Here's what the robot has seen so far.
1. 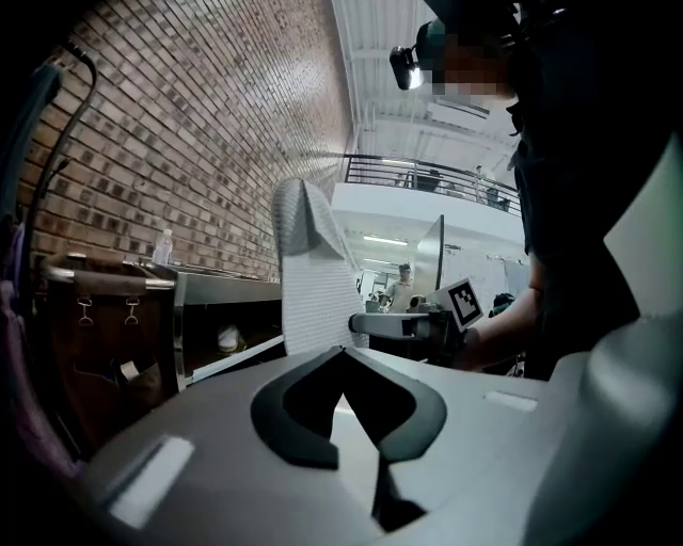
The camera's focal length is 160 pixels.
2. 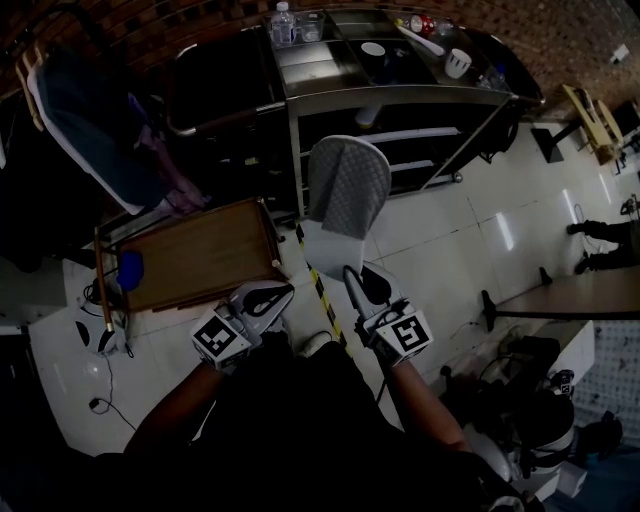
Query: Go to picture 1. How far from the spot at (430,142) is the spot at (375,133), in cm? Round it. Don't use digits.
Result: one hundred sixty-three centimetres
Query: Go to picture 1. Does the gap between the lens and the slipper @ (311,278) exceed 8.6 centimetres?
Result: yes
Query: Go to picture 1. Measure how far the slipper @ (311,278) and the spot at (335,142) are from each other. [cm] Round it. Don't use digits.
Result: three hundred thirty centimetres
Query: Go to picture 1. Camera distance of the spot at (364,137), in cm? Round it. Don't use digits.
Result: three hundred eighty centimetres
